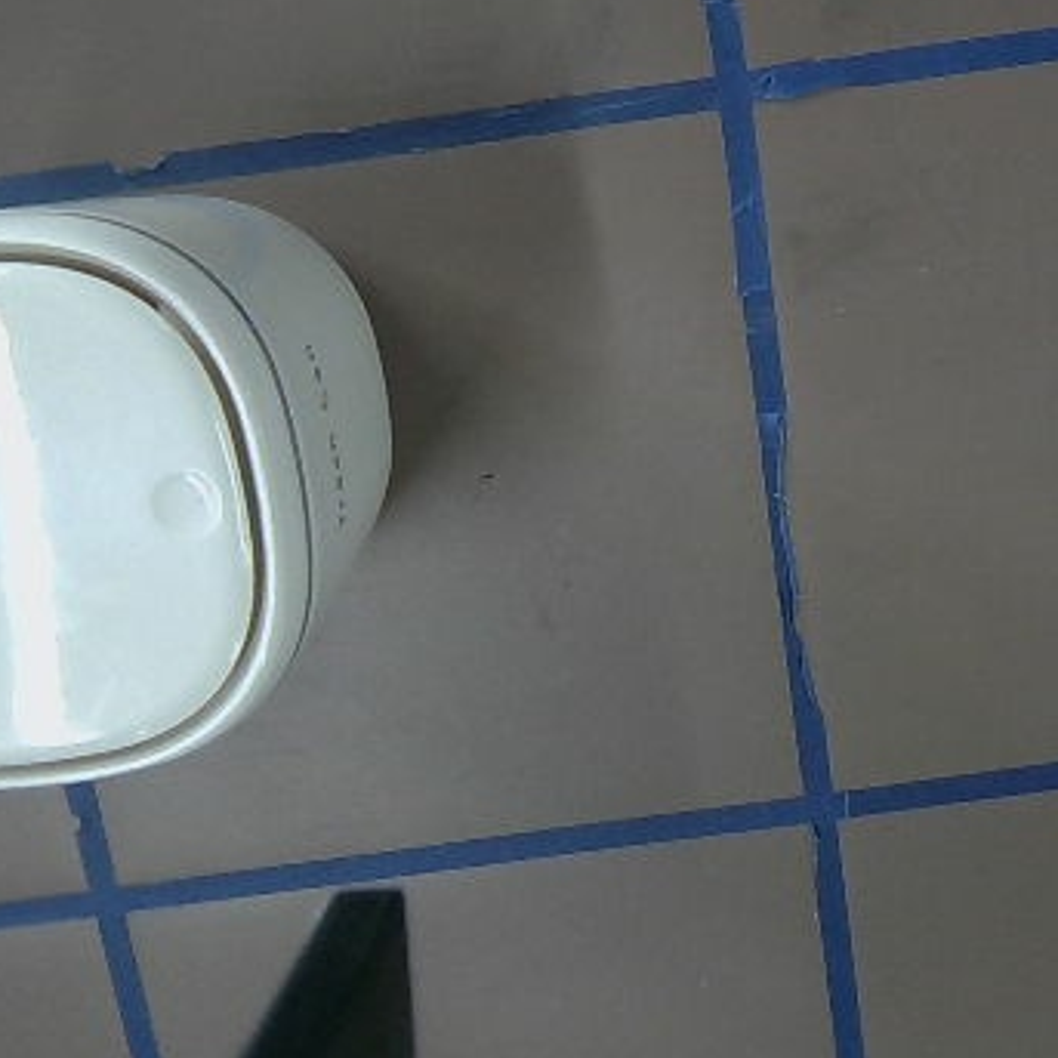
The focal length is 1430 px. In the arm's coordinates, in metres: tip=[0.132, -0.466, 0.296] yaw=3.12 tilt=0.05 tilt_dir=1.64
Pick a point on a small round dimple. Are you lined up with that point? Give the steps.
Small round dimple: pixel (183, 501)
Going straight down, the gripper lands at: (765, 445)
Error right in the picture ≈ -0.131 m
Error up in the picture ≈ 0.014 m, after correcting for the viewing angle (in raw pixels, the point is below the landing spot)
Picture right, in the arm's axes = (cos(yaw), sin(yaw)) = (cos(3.12), sin(3.12)) = (-1.000, 0.022)
Picture up, in the arm's axes = (-sin(yaw), cos(yaw)) = (-0.022, -1.000)
Move = error right × picture right + error up × picture up = -0.131 × (-1.000, 0.022) + 0.014 × (-0.022, -1.000) = (0.131, -0.017) m
Goal = tip + move = (0.132, -0.466) + (0.131, -0.017) = (0.263, -0.483) m
Length of the move = √(0.131² + (-0.017)²) = 0.132 m
Lined up (within 0.02 m)? 0.132 ≥ 0.02, so no
